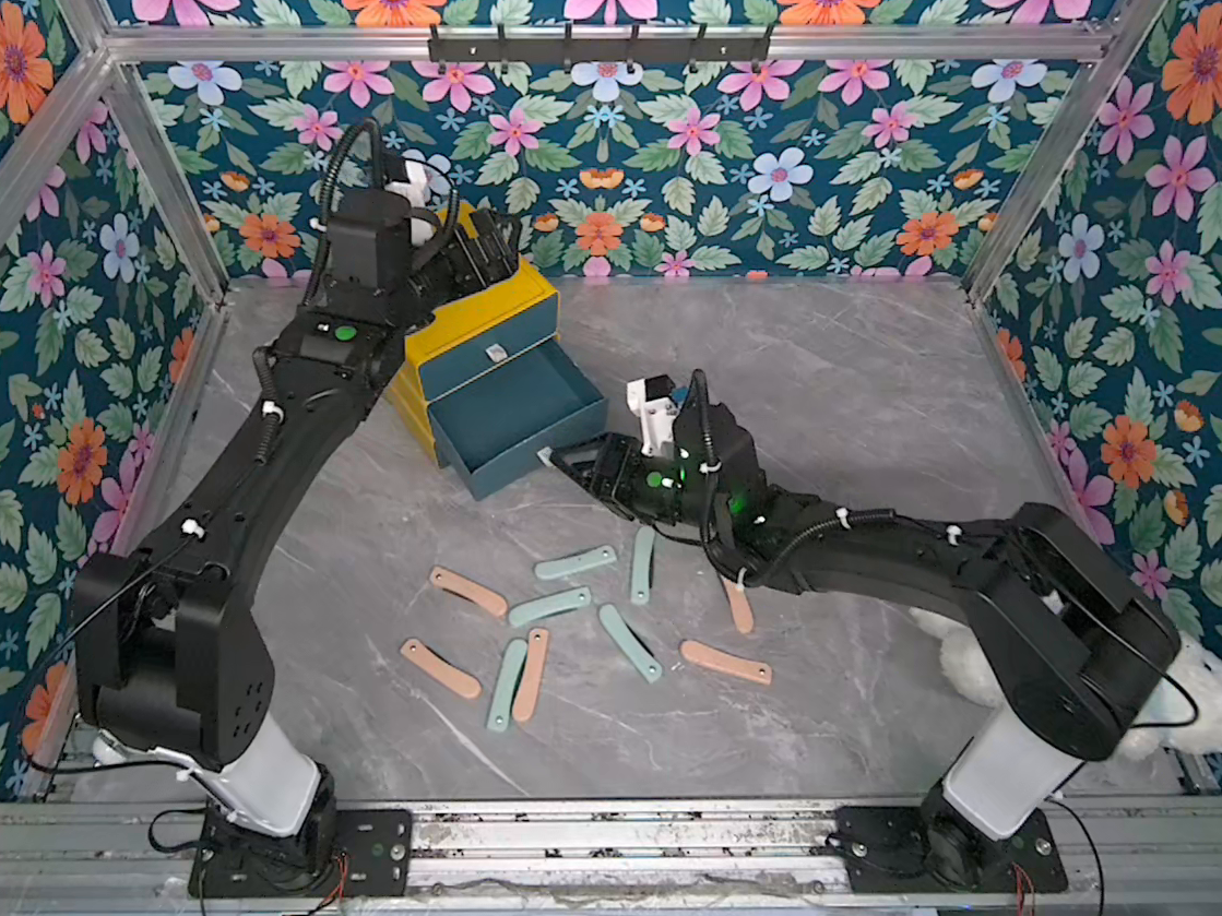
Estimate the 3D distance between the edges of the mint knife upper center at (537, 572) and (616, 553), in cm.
9.6
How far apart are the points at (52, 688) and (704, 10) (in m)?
1.07
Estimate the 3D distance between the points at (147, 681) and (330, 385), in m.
0.21
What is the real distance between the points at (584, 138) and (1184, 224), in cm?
69.3
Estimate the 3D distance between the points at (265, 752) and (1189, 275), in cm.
101.2
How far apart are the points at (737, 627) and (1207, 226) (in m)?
0.65
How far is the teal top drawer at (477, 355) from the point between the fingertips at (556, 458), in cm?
14.2
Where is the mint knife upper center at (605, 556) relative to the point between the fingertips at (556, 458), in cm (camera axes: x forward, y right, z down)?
8.3, 5.8, 12.6
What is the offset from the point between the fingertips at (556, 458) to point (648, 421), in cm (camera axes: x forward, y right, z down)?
-4.7, 9.3, -4.2
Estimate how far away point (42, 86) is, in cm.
87.2
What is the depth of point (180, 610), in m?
0.44
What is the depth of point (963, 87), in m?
1.01
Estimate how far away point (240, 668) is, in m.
0.47
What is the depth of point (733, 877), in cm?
74.2
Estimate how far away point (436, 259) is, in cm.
71.7
